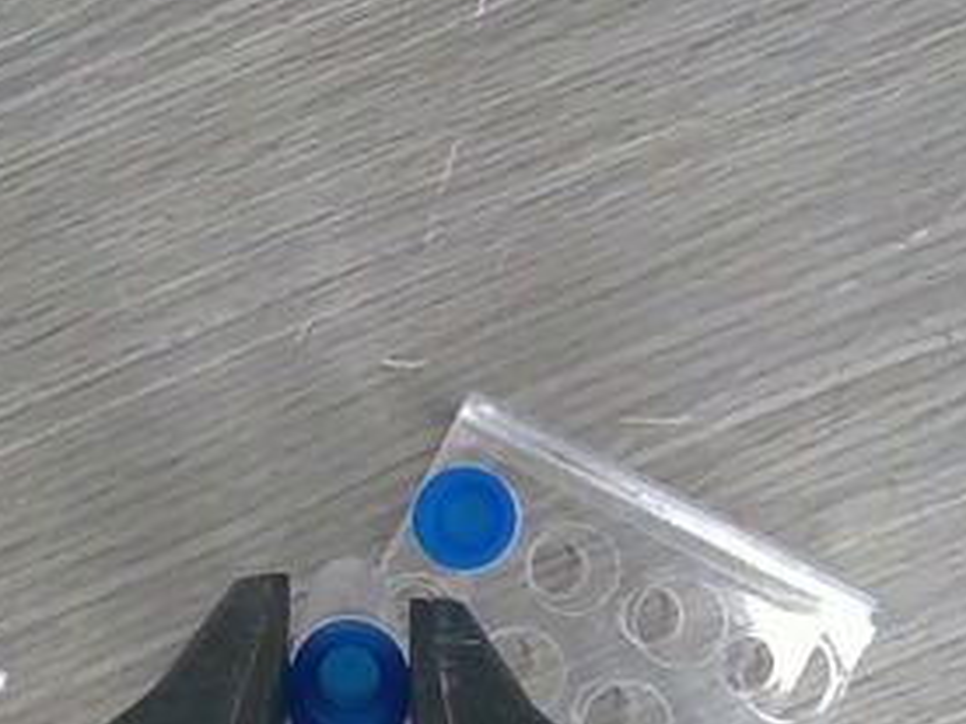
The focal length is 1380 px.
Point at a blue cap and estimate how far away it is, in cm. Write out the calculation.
Pixel: (463, 508)
Opposite edges: (414, 517), (519, 517)
Span in the image = 519 - 414 = 105 px
Real span ≈ 1.3 cm
Distance from the camera = focal length × real span / span in the image = 1380 × 1.3 / 105 = 17.1 cm
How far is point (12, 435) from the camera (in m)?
0.258
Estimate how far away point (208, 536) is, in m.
0.255
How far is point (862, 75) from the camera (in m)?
0.255
